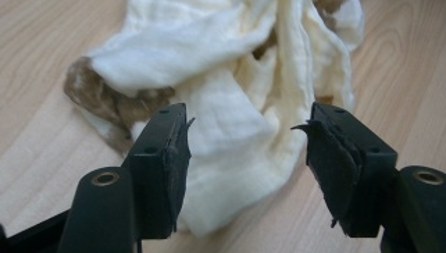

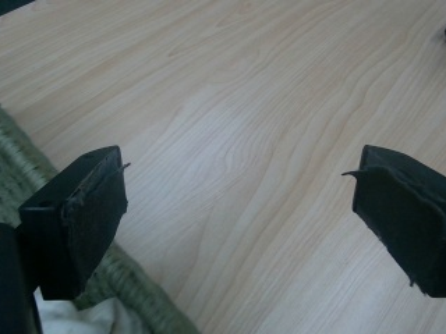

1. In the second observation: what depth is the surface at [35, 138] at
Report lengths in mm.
269 millimeters.
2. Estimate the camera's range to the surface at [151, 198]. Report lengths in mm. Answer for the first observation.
74 millimeters.
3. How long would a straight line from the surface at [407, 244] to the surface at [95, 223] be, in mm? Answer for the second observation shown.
81 millimeters.
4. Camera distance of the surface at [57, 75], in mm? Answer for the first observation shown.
158 millimeters.
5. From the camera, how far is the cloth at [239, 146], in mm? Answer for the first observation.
138 millimeters.
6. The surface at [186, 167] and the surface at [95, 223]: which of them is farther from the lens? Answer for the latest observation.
The surface at [186, 167].
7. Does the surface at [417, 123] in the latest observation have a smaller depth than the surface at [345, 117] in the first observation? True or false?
False.
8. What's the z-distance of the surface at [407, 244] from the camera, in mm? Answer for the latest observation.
77 millimeters.
